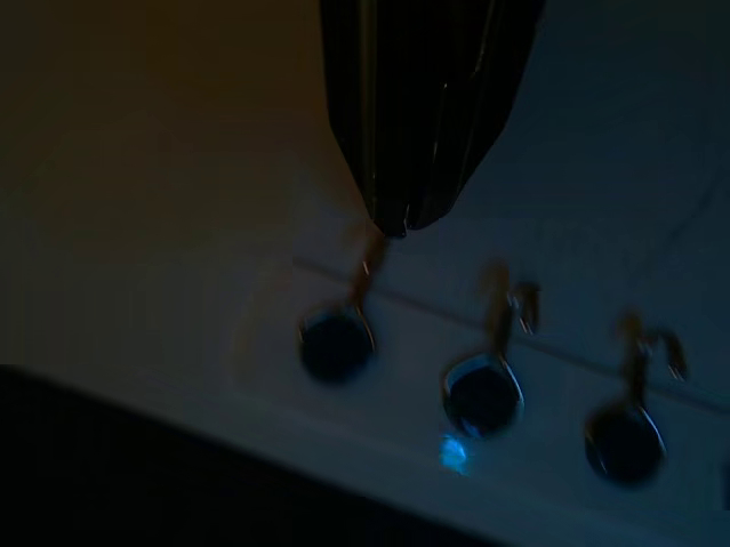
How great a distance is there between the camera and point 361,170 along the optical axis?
8.2cm

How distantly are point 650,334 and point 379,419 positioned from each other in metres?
0.081

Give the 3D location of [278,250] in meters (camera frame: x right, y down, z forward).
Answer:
(-0.024, -0.006, 0.127)

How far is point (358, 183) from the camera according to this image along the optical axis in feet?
0.287

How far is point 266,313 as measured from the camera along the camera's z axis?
12.6 cm

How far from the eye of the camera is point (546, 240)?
0.420 ft

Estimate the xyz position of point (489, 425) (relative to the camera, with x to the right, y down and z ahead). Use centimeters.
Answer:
(3.4, 4.2, 12.4)

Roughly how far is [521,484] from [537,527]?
0.040 ft

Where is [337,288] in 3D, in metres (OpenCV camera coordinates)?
(-0.008, 0.004, 0.126)

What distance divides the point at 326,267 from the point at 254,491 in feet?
0.219

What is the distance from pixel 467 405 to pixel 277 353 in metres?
0.055

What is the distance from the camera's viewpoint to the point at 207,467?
127mm

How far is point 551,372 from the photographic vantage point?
4.91 inches

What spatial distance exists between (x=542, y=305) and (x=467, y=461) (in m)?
0.048

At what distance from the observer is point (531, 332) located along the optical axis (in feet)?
0.413

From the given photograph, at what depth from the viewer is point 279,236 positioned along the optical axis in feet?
0.416

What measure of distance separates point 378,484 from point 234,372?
0.166ft

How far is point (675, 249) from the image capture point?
0.128m
